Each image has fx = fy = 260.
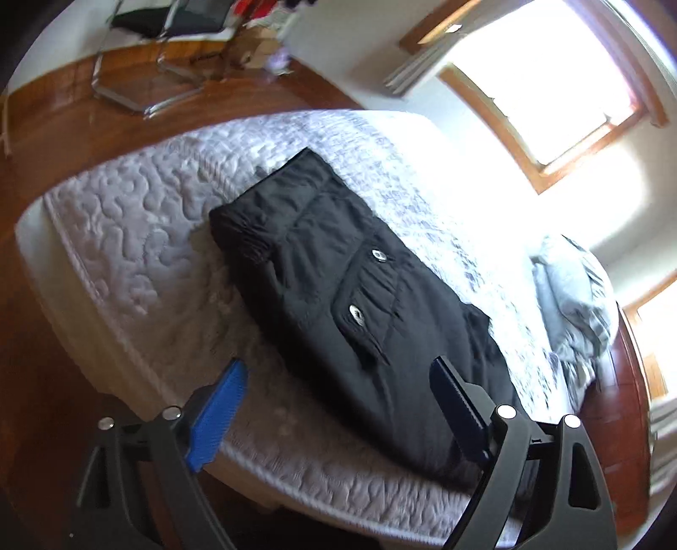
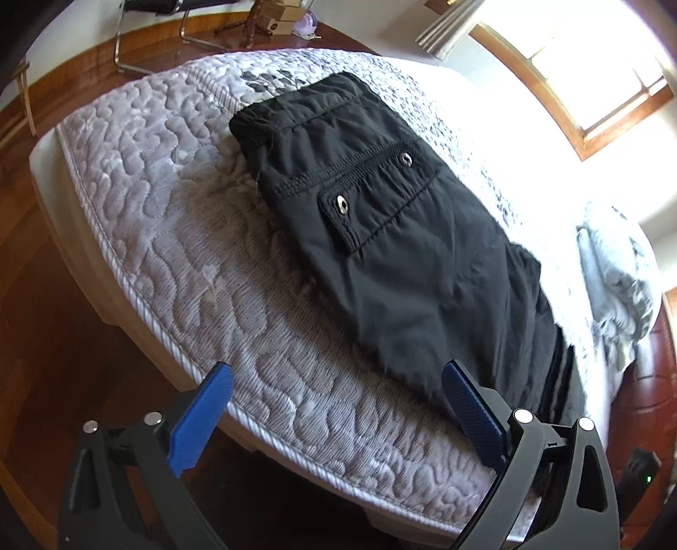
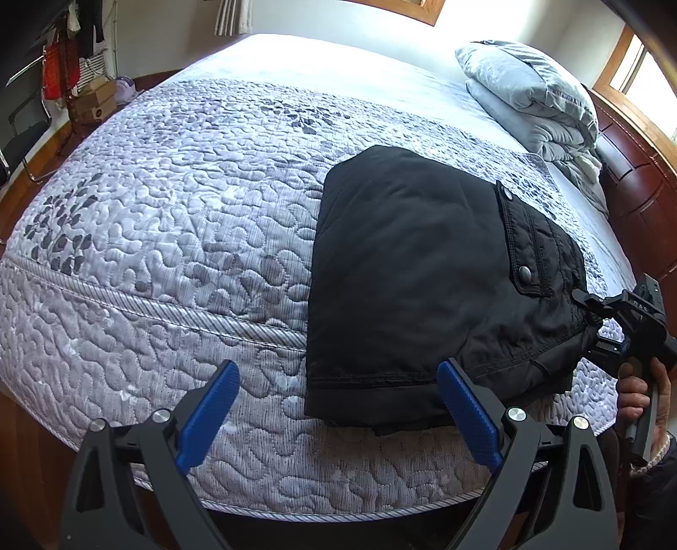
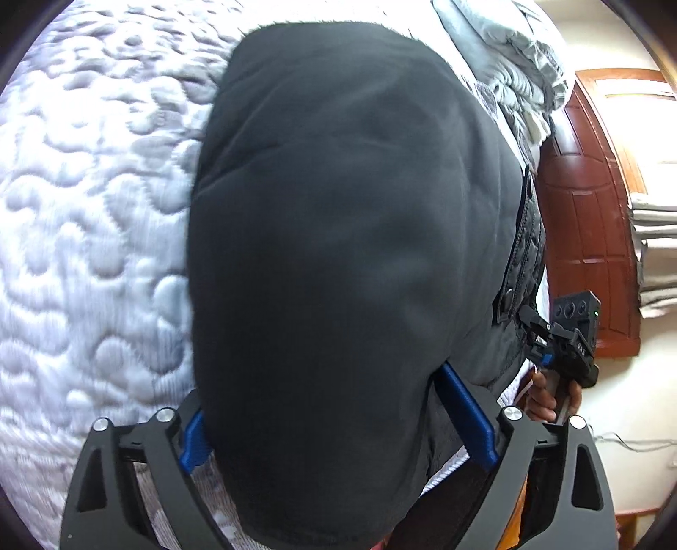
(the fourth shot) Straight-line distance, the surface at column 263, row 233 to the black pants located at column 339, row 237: 0.020m.
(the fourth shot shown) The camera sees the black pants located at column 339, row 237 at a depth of 0.067m.
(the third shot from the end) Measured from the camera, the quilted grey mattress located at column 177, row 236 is 0.149m away.
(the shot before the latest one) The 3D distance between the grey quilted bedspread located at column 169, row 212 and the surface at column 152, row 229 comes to 0.027m.
